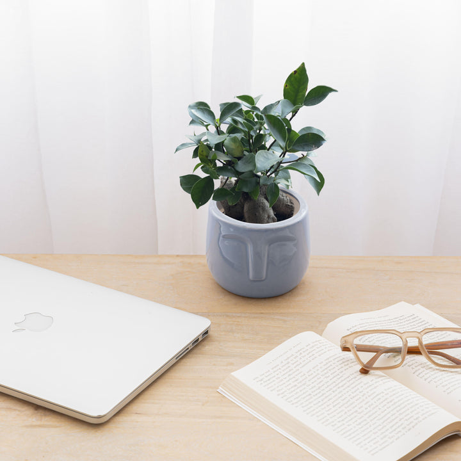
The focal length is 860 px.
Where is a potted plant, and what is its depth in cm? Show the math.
Position in the image: (257, 187)
Edges: (251, 295), (258, 97)
Apparent size = sqrt((258 - 251)^2 + (295 - 97)^2) = 198 px
True size: about 23.1 cm
Distance from the camera = focal length * true size / apparent size = 860 * 23.1 / 198 = 100.3 cm
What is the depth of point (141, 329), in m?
0.95
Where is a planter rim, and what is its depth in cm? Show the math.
Position in the image: (267, 225)
Edges: (210, 212), (307, 210)
Apparent size = sqrt((307 - 210)^2 + (212 - 210)^2) = 97 px
True size: about 11.4 cm
Distance from the camera = focal length * true size / apparent size = 860 * 11.4 / 97 = 101.1 cm
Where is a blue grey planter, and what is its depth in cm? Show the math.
Position in the image: (258, 251)
Edges: (206, 255), (310, 249)
Apparent size = sqrt((310 - 206)^2 + (255 - 249)^2) = 104 px
True size: about 12.3 cm
Distance from the camera = focal length * true size / apparent size = 860 * 12.3 / 104 = 101.7 cm
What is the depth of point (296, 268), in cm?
103.6
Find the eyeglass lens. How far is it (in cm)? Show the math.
Position in the image: (379, 349)
Edges: (354, 346), (401, 351)
Apparent size = sqrt((401 - 354)^2 + (351 - 346)^2) = 47 px
True size: about 5.1 cm
Distance from the camera = focal length * true size / apparent size = 860 * 5.1 / 47 = 93.3 cm
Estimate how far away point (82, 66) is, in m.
1.32
